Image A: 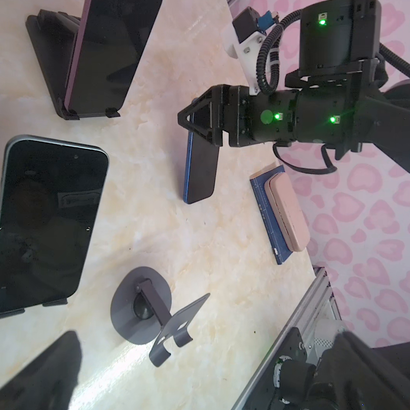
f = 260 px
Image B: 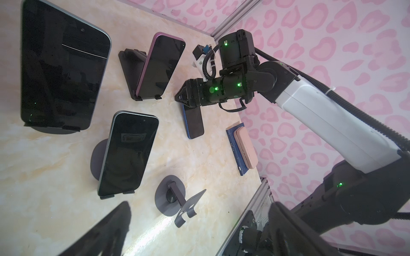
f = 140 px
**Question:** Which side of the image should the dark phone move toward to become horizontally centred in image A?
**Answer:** right

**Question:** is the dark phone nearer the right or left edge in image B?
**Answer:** left

